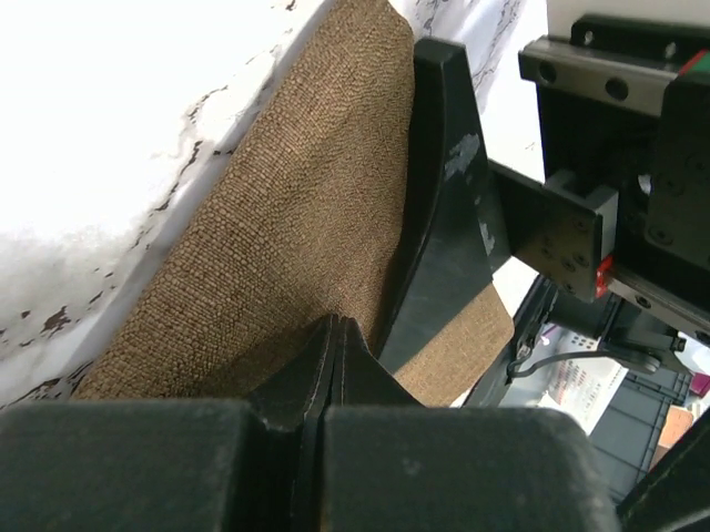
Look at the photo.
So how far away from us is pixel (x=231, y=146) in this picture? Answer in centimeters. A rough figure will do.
10 centimeters
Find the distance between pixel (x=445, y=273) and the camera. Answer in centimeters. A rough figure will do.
16 centimeters
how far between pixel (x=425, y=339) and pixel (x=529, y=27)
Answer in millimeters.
158 millimeters
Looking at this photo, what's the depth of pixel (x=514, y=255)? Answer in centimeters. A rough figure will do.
19 centimeters
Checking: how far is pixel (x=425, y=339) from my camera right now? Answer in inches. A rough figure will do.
7 inches
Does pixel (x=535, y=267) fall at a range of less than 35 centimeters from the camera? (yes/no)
yes
